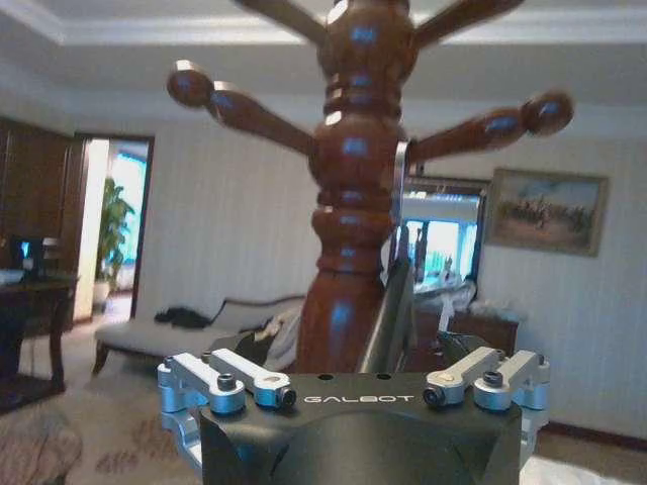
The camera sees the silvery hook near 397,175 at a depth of 319 mm.
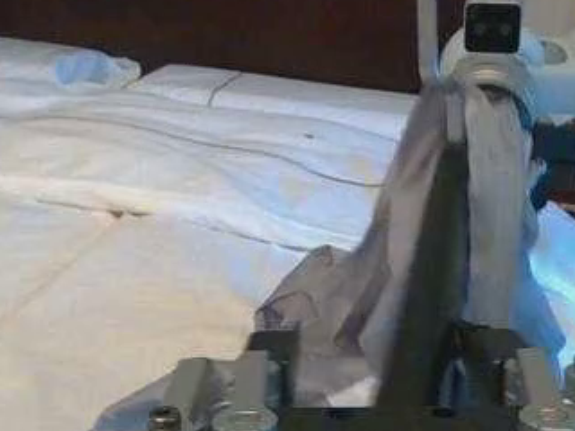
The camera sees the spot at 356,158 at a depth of 1036 mm.
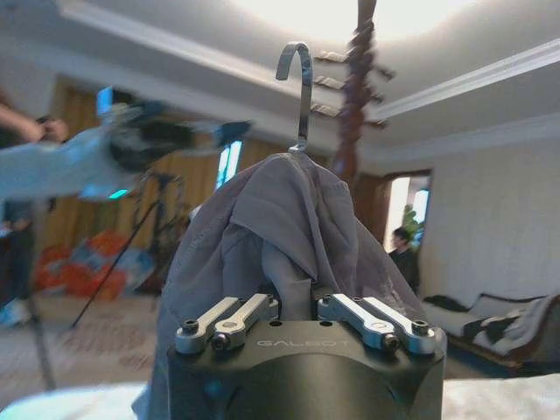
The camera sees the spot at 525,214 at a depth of 3429 mm.
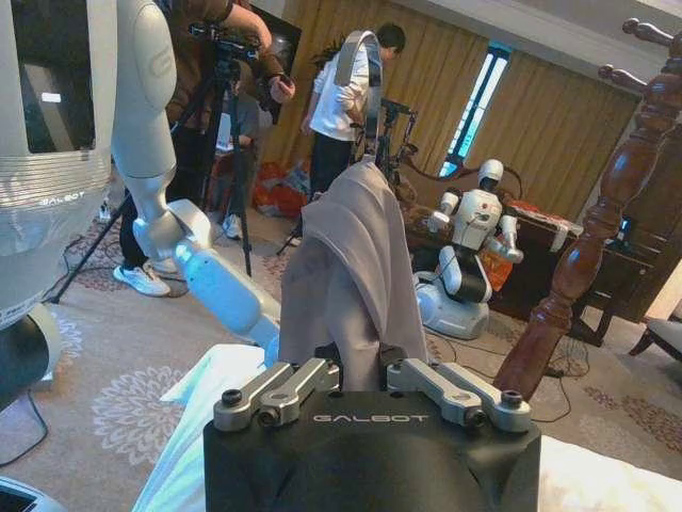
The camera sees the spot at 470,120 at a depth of 4865 mm.
